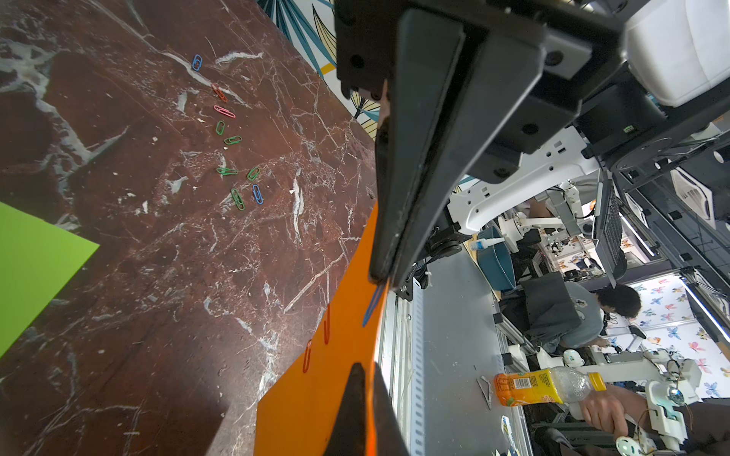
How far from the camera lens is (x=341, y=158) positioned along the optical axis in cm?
53.5

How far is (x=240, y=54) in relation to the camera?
428 millimetres

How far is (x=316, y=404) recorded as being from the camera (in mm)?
119

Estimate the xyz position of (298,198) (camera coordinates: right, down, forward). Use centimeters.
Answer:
(-10.2, -4.0, 39.5)

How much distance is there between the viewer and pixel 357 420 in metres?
0.067

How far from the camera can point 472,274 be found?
2.720ft

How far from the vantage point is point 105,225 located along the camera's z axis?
0.215 m

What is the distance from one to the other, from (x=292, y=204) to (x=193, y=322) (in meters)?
0.194

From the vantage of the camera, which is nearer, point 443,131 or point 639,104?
point 443,131

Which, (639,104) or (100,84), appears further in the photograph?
(639,104)

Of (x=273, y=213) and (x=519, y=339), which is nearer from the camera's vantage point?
(x=273, y=213)

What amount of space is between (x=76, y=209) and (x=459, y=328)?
2.143 feet

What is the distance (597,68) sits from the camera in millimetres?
90

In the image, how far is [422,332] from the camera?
0.492 metres

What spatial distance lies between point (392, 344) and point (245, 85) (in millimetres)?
457

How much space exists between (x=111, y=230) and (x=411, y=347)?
425 mm

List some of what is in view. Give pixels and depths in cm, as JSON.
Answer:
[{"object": "blue paperclip", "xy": [372, 307], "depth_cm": 9.2}]

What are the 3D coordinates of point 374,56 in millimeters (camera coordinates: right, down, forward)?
(4, -64, 102)
